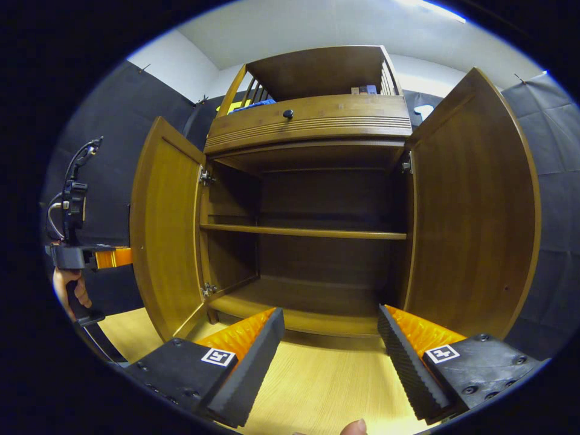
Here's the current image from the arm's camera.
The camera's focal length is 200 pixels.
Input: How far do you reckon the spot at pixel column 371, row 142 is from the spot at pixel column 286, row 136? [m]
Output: 0.192 m
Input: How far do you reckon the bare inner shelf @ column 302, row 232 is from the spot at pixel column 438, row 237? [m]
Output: 0.268 m
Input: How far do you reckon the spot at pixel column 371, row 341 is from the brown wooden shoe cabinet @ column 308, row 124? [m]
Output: 0.683 m
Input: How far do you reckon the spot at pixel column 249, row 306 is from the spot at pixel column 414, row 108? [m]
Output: 1.307 m
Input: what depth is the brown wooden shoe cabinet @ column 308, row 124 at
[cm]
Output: 39.8 cm
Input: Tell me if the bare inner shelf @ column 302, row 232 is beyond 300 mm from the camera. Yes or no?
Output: Yes
